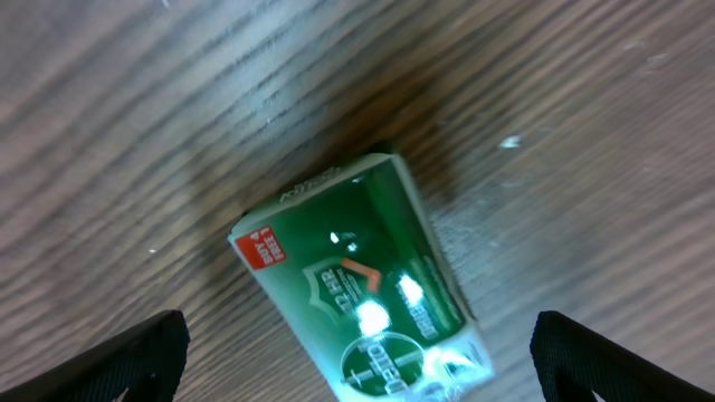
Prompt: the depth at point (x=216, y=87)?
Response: ~11.1 cm

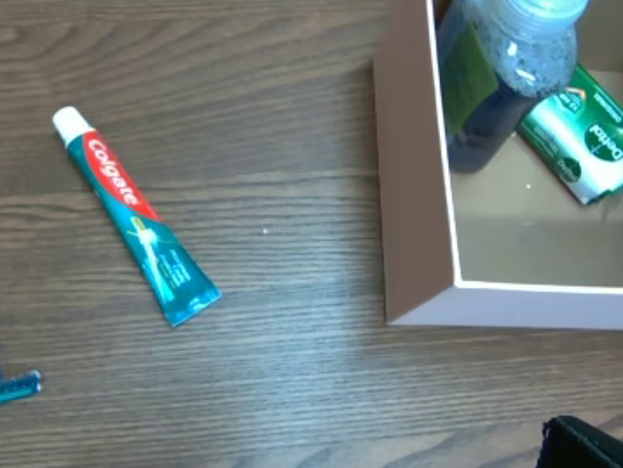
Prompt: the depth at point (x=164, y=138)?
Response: ~35.1 cm

